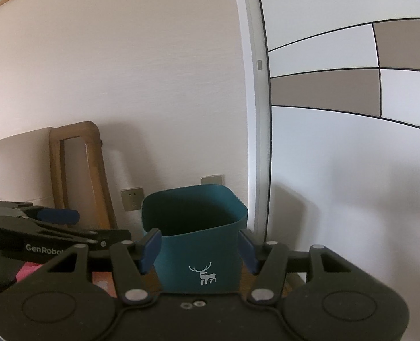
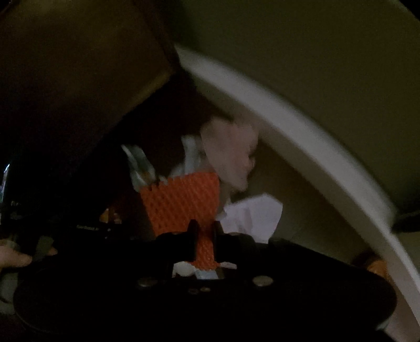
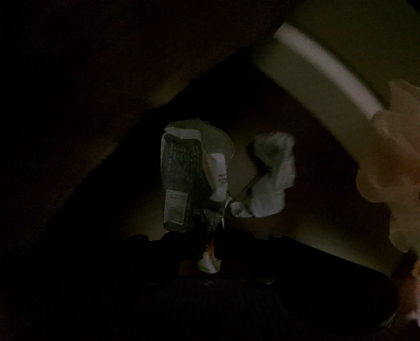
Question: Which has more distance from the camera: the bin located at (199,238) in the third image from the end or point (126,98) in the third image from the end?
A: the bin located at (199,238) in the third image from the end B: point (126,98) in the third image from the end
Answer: B

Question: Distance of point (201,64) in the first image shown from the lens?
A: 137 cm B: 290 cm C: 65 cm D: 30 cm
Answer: C

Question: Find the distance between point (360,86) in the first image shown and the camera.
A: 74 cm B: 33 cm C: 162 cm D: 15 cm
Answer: B

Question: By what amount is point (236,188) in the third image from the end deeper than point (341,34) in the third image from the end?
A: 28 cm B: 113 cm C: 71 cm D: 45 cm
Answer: D

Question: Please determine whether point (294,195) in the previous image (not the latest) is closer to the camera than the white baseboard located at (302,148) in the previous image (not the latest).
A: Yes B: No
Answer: B

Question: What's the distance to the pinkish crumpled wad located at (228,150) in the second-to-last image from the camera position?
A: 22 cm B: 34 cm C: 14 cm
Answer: B

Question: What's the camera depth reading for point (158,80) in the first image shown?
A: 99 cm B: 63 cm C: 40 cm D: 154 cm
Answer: B

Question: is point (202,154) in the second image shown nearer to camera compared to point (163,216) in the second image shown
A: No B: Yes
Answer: A

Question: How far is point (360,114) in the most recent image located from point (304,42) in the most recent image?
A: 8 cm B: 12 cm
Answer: B

